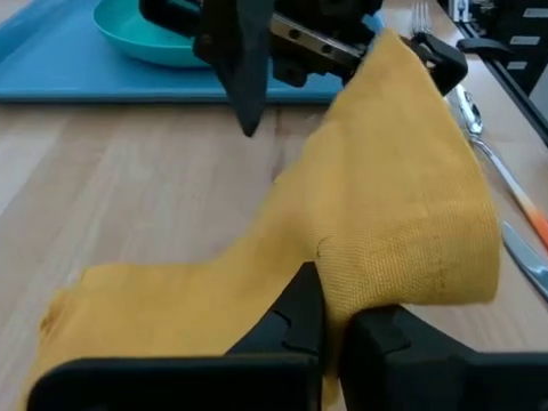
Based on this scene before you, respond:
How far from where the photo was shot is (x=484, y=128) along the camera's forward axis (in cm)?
32.8

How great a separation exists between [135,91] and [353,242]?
31.4 cm

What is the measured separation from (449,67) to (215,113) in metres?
0.210

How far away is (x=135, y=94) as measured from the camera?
0.343 meters

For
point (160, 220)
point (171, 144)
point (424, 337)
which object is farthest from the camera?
point (171, 144)

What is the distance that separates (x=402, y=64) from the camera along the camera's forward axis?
0.121 meters

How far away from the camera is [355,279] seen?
0.082 meters

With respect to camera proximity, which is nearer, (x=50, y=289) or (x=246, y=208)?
(x=50, y=289)

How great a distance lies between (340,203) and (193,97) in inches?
11.19

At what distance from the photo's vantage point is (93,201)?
0.272 metres

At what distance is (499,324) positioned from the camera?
201 millimetres

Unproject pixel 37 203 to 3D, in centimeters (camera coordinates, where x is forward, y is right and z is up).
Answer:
(27.3, -17.2, 0.1)

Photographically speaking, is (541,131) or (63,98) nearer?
(541,131)

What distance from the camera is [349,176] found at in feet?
0.346

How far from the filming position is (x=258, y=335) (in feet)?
0.211

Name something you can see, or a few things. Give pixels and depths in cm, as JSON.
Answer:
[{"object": "cloth", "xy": [373, 240], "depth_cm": 8.7}]

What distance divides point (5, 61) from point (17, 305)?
34.2 cm

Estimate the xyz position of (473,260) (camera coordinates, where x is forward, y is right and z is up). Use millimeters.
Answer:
(85, 47, -13)
